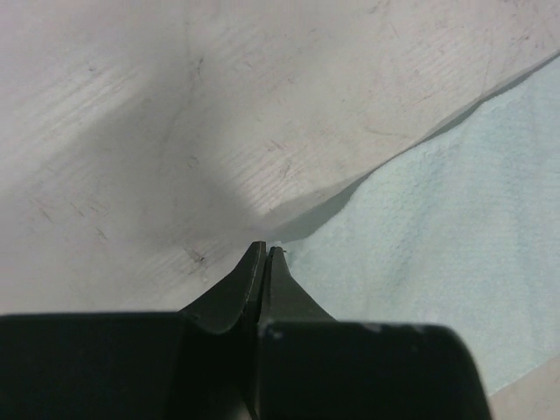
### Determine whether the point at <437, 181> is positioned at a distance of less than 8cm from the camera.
No

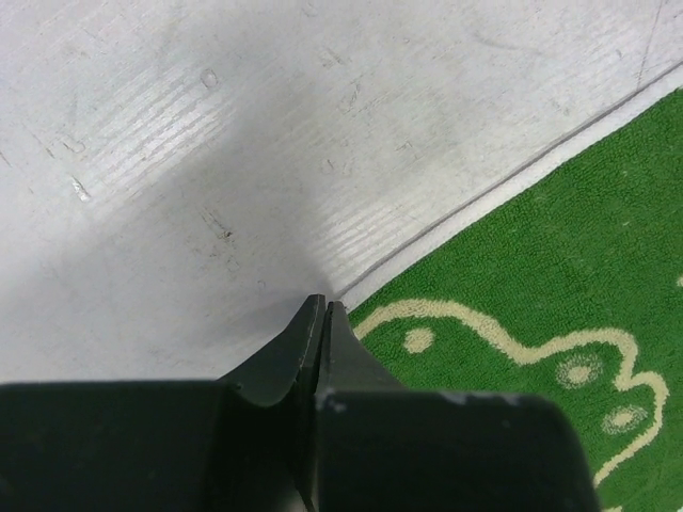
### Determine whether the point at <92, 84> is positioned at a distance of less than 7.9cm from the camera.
No

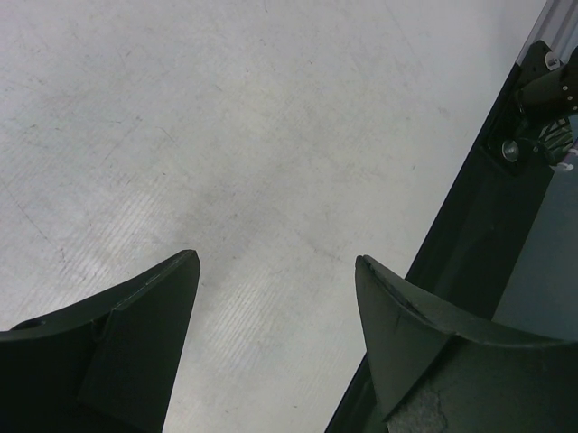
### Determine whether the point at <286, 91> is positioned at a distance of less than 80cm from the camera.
Yes

